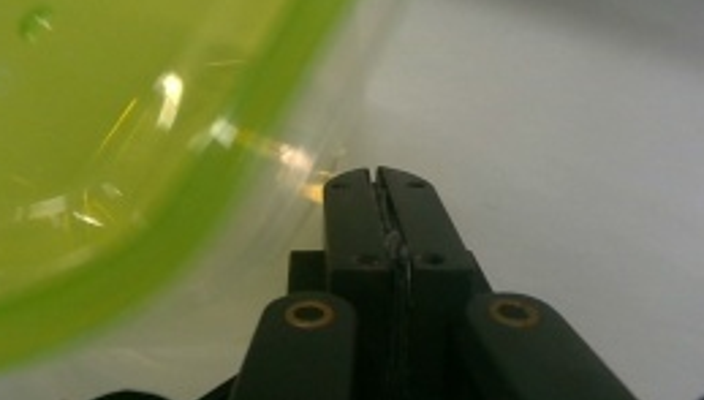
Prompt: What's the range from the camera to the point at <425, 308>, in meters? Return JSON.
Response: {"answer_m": 0.077}

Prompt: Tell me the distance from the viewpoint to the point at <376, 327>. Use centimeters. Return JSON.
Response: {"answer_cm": 7.9}

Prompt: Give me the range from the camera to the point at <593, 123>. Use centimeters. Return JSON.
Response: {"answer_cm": 12.8}

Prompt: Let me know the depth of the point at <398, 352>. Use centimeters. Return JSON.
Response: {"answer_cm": 7.9}

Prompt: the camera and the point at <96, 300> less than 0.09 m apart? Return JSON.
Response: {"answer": false}

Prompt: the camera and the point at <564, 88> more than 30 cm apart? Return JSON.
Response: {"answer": false}

